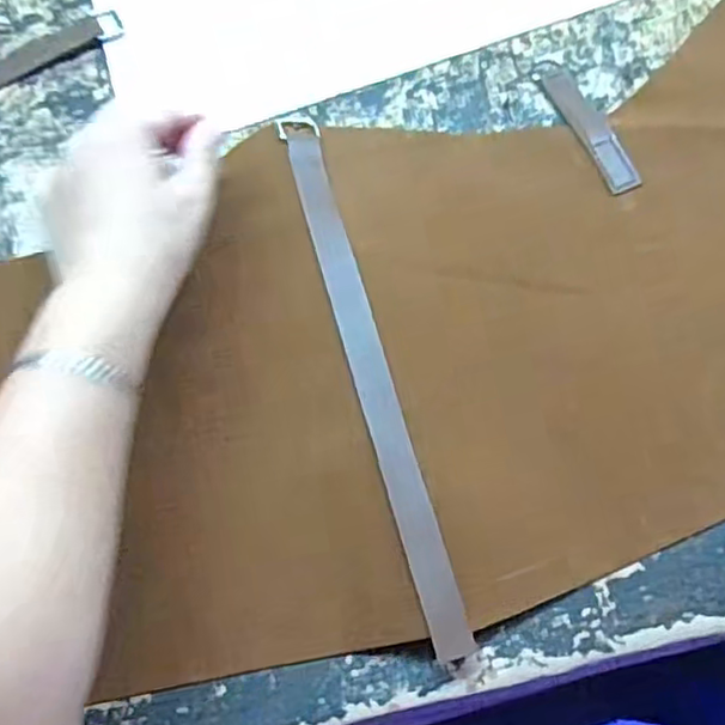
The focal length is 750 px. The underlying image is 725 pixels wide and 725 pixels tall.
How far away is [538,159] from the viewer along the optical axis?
1.530ft

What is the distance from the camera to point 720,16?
0.512m

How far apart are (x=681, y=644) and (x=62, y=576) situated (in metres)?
0.283

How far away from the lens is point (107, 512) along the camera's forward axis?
0.307 m

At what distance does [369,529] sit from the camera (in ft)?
1.191

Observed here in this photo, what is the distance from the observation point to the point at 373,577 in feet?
1.165

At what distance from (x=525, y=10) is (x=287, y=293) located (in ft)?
0.921

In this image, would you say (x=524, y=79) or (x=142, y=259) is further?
(x=524, y=79)

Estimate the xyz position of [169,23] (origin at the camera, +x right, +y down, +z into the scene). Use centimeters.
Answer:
(-12.7, -22.2, 51.9)

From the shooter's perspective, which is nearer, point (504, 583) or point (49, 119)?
point (504, 583)

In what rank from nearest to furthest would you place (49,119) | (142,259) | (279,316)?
(142,259) → (279,316) → (49,119)

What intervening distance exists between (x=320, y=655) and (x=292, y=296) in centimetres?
19.0

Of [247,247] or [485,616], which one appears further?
[247,247]

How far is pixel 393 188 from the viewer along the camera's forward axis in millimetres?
455

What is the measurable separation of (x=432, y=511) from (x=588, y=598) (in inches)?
3.47

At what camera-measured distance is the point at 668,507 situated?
0.375 metres

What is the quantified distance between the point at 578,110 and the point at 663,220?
0.301 feet

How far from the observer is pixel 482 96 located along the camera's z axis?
49.0 centimetres

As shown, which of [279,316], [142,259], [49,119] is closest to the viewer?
[142,259]

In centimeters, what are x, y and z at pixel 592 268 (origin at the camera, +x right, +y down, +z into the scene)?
(13.3, -5.3, 42.9)

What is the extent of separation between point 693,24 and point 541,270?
229 millimetres

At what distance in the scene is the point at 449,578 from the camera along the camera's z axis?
35.3cm

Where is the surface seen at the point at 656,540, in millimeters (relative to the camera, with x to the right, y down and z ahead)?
(149, 91, 368)
